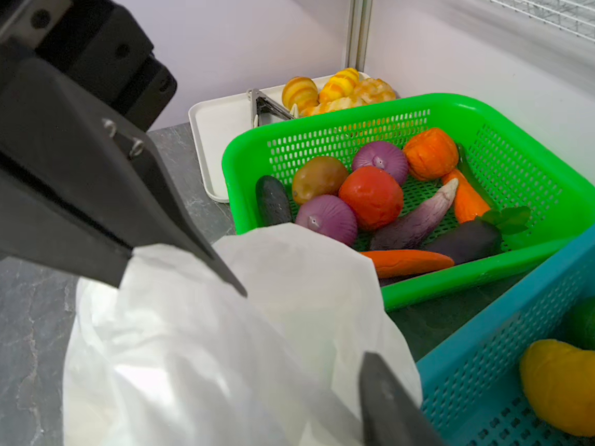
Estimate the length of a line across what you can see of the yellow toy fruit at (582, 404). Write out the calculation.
True size: about 6.3 cm
Edge pixels: (576, 435), (593, 351)
Apparent size = sqrt((593 - 576)^2 + (435 - 351)^2) = 86 px
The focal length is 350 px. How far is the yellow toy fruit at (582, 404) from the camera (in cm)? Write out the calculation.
Depth = focal length * true size / apparent size = 350 * 6.3 / 86 = 25.6 cm
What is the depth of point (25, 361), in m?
0.36
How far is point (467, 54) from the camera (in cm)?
50.3
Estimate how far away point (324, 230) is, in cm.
38.8
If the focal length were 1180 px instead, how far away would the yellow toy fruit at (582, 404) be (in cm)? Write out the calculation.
Depth = focal length * true size / apparent size = 1180 * 6.3 / 86 = 86.4 cm
